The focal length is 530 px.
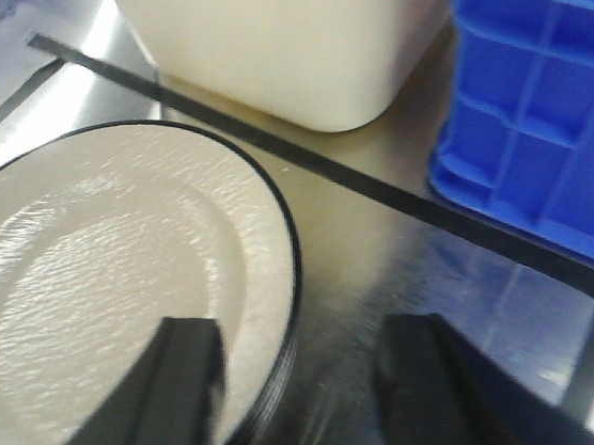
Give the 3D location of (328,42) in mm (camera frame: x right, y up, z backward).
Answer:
(18, 105, -304)

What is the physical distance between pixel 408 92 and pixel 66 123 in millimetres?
277

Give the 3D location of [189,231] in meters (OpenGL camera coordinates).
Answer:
(-0.062, -0.005, -0.303)

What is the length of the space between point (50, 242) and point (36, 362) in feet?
0.241

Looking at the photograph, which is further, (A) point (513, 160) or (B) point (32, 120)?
(B) point (32, 120)

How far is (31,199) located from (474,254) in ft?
0.897

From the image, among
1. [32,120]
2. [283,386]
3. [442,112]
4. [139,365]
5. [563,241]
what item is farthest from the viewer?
[32,120]

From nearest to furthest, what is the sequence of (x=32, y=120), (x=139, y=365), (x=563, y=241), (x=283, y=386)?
1. (x=139, y=365)
2. (x=283, y=386)
3. (x=563, y=241)
4. (x=32, y=120)

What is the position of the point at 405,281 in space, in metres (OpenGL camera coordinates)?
(0.065, -0.035, -0.316)

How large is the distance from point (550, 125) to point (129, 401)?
23.6 cm

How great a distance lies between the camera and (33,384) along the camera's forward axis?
273 millimetres

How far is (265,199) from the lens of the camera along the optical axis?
0.932 ft

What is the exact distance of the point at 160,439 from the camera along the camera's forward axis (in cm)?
7.5

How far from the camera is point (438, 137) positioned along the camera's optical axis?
0.336 metres

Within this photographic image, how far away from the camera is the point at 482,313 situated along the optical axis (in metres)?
0.300

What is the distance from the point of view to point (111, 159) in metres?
0.328

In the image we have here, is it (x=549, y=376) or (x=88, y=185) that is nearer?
(x=549, y=376)

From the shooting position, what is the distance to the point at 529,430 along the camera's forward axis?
0.074m

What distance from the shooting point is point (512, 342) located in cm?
28.9

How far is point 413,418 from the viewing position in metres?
0.080

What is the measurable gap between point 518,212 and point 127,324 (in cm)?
23.4

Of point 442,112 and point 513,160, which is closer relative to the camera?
point 513,160

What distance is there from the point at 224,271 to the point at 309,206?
92 millimetres
